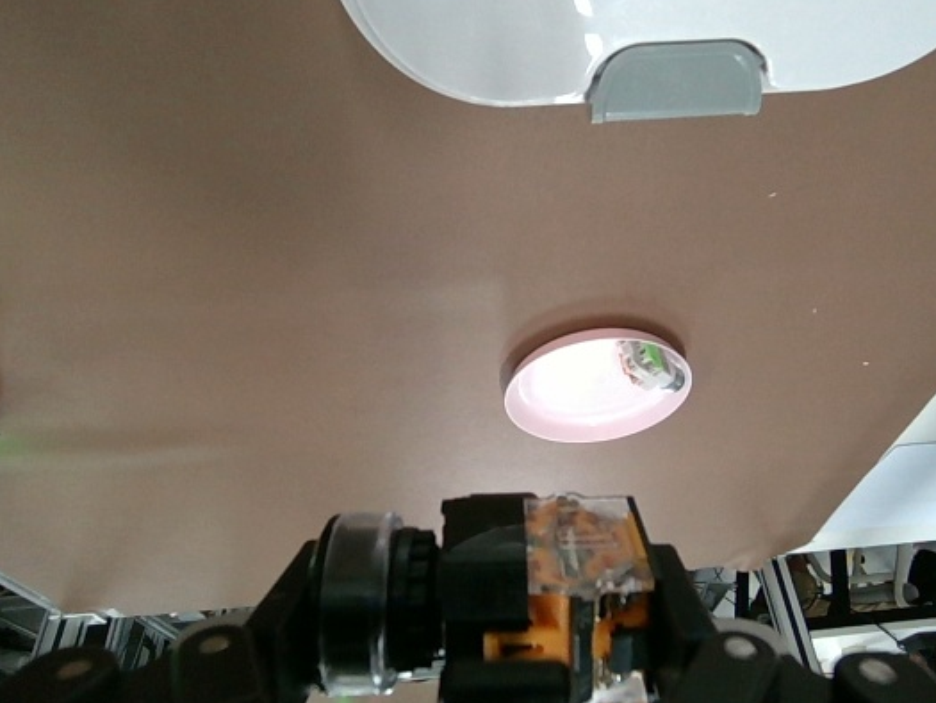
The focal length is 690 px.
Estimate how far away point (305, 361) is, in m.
0.62
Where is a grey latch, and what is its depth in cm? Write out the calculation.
Location: (674, 79)
Opposite edges: (590, 85), (767, 74)
Size in the image = sqrt((767 - 590)**2 + (85 - 74)**2) = 177 px
True size ~ 6.6 cm
Depth = focal length * true size / size in the image = 690 * 6.6 / 177 = 25.7 cm
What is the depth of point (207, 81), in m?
0.40
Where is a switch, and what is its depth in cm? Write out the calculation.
Location: (583, 570)
Opposite edges: (443, 603), (649, 603)
Size in the image = 649 - 443 = 206 px
True size ~ 3.9 cm
Depth = focal length * true size / size in the image = 690 * 3.9 / 206 = 13.1 cm
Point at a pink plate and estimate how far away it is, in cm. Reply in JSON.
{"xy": [564, 398], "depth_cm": 69.3}
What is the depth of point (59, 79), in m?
0.39
